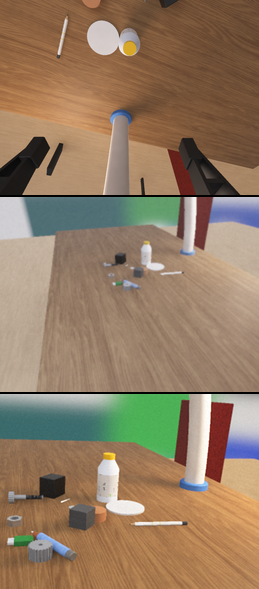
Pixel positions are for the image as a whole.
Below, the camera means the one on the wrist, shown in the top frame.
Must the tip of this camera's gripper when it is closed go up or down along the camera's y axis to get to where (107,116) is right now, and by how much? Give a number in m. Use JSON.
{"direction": "down", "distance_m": 0.051}

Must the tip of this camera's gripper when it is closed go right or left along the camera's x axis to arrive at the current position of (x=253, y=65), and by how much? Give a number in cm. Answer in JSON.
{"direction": "right", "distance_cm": 43.3}

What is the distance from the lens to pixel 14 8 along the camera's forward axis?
351 millimetres

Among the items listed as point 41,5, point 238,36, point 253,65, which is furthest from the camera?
point 253,65

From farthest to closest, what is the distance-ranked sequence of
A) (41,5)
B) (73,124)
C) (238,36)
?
1. (73,124)
2. (238,36)
3. (41,5)

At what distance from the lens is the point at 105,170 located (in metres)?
2.34

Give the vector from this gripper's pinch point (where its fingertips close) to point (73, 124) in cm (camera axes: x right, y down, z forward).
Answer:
(-24.1, 9.1, 50.7)

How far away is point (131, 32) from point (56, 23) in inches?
8.74

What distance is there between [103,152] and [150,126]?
65.56 inches

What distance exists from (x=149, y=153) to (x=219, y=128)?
5.333ft

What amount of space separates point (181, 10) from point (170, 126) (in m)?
0.45

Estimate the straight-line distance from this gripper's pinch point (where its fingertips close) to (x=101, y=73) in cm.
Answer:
39.8

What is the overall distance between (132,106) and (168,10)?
341 millimetres

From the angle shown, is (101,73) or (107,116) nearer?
(101,73)

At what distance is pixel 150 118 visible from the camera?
581 millimetres

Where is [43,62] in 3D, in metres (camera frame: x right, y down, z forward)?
(-0.281, -0.114, 0.433)

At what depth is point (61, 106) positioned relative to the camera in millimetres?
536

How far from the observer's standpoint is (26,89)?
1.608 feet

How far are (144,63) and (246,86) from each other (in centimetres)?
39.9

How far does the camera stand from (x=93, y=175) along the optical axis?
2.44m

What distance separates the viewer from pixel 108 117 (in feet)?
1.88

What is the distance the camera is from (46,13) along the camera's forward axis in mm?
359

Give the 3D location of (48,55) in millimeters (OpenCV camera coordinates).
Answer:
(-256, -133, 421)

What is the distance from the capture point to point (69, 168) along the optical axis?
7.485 ft

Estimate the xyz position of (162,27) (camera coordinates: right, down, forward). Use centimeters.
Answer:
(9.5, -20.2, 38.2)
